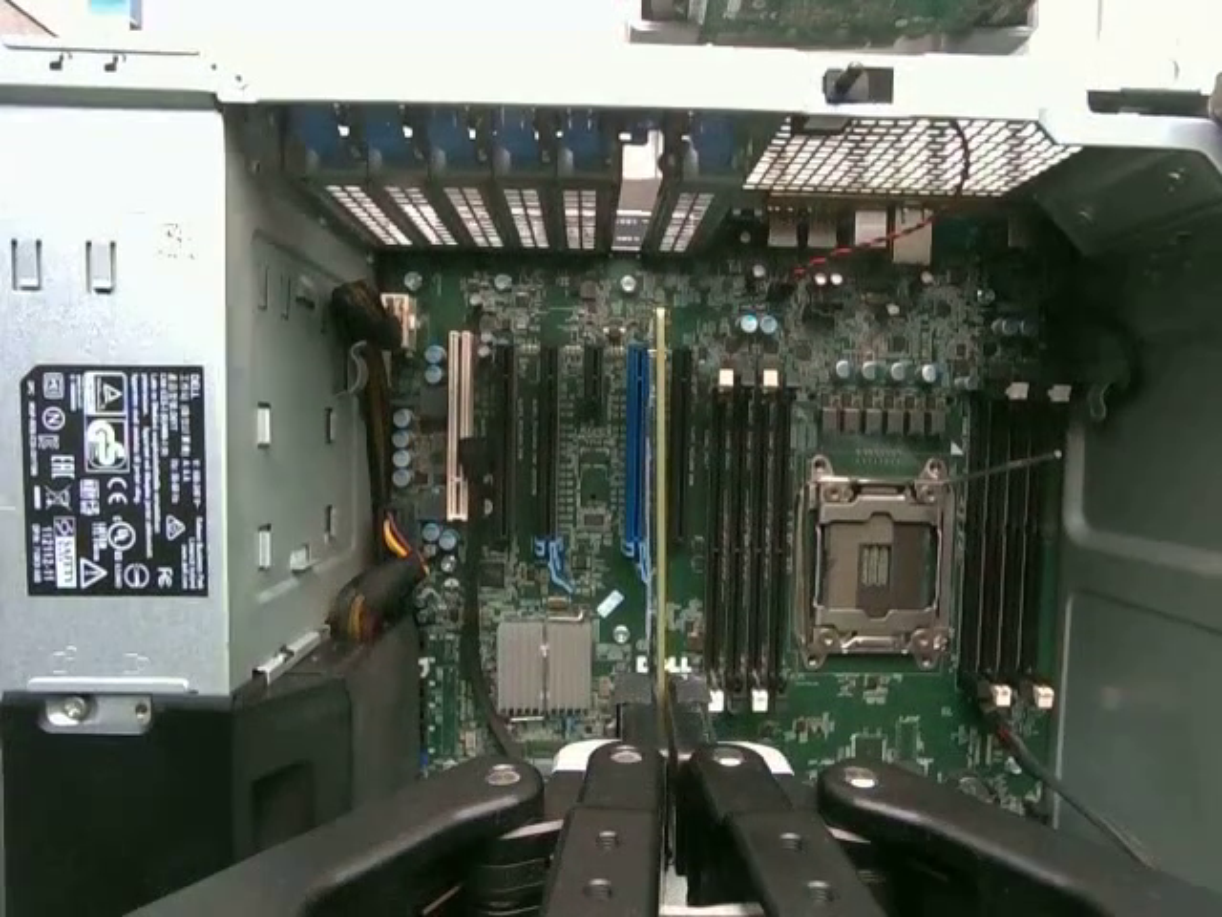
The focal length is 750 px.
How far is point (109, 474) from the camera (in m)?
0.21
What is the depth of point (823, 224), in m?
0.34
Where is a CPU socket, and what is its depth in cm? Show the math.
Pixel: (881, 543)
Edges: (874, 651), (877, 479)
Apparent span = √((877 - 874)² + (651 - 479)²) = 172 px
Physical span ≈ 8.2 cm
Depth = focal length · physical span / apparent span = 750 · 8.2 / 172 = 35.8 cm
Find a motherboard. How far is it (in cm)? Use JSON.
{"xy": [722, 459], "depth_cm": 35.4}
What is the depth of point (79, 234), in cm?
20.3
